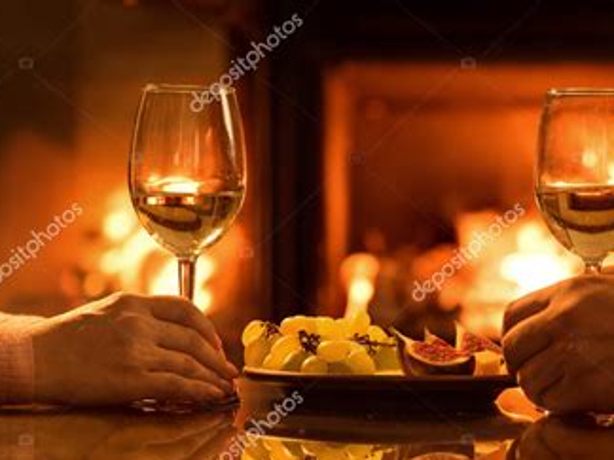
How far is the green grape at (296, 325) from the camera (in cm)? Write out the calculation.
Edges: (279, 326), (315, 323)
Actual size ≈ 2.6 cm
Size in the image = √((315 - 279)² + (326 - 323)²) = 36 px
Focal length ≈ 2160 px
Depth = focal length × actual size / size in the image = 2160 × 2.6 / 36 = 156.0 cm
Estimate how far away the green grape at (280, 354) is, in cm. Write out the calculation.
Edges: (263, 359), (303, 359)
Actual size ≈ 2.8 cm
Size in the image = 303 - 263 = 40 px
Depth = focal length × actual size / size in the image = 2160 × 2.8 / 40 = 151.2 cm
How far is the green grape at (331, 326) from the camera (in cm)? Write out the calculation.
Edges: (315, 328), (343, 328)
Actual size ≈ 2.0 cm
Size in the image = 343 - 315 = 28 px
Depth = focal length × actual size / size in the image = 2160 × 2.0 / 28 = 154.3 cm
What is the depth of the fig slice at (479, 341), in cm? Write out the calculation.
Edges: (455, 332), (500, 353)
Actual size ≈ 3.6 cm
Size in the image = √((500 - 455)² + (353 - 332)²) = 50 px
Depth = focal length × actual size / size in the image = 2160 × 3.6 / 50 = 155.5 cm
